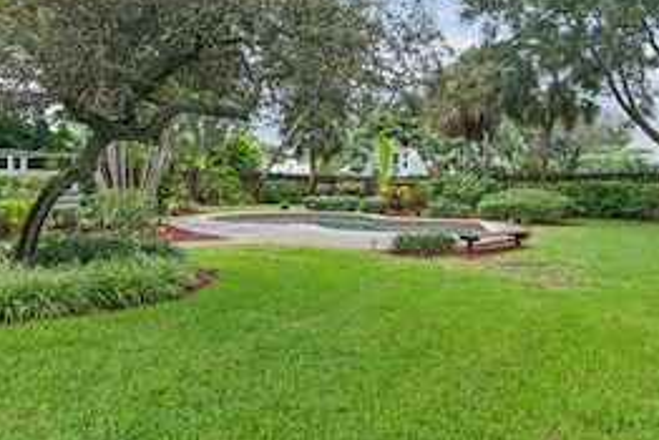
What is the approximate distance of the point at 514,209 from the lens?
1787cm

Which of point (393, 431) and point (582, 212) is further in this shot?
point (582, 212)

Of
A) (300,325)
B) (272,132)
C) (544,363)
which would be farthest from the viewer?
(272,132)

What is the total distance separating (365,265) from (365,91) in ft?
9.44

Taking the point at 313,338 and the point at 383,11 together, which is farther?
the point at 383,11

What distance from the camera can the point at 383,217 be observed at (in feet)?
68.5

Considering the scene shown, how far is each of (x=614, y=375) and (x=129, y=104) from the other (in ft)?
19.6

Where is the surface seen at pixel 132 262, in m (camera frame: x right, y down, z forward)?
(-2.22, 0.46, 7.96)

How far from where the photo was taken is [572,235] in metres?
14.3

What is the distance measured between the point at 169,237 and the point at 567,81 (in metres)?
11.4

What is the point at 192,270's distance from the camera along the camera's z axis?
8.63 metres

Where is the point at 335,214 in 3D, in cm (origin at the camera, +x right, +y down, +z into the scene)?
(27, -22, 2269)

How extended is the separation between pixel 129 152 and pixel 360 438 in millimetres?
14859

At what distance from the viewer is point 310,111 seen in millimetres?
8175

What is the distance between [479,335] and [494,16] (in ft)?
48.3

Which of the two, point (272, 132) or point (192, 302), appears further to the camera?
point (272, 132)

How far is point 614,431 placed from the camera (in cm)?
381

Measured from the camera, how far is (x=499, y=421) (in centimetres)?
398

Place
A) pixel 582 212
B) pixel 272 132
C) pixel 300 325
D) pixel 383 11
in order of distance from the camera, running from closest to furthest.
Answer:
pixel 300 325, pixel 383 11, pixel 272 132, pixel 582 212

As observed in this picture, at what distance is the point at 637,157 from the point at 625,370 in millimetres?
25788

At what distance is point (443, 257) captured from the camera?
451 inches

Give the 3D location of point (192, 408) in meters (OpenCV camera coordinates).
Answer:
(-0.82, 1.13, 4.28)

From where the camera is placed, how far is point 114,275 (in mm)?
7403
